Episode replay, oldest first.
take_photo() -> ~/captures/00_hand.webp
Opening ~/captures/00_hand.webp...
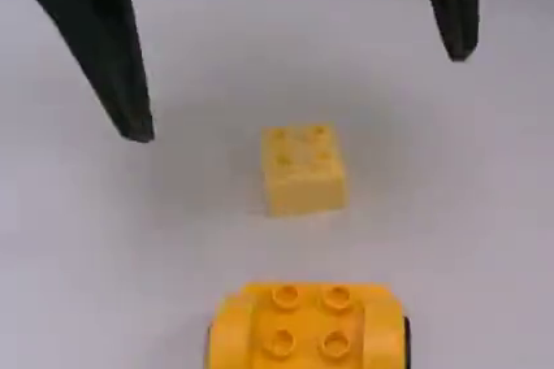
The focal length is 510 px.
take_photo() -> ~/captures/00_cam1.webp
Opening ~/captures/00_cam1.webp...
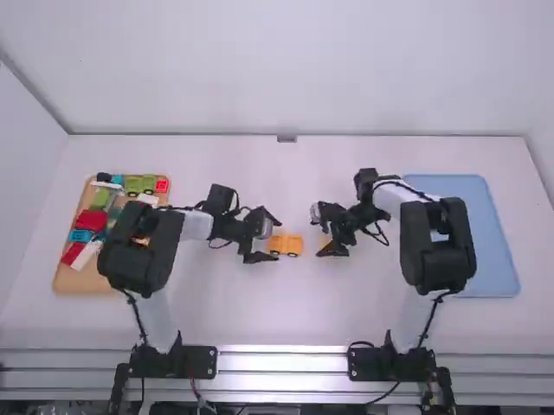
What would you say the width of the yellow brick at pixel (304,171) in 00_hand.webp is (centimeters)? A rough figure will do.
3 centimeters
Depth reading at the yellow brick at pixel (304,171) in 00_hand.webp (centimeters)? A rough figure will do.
20 centimeters
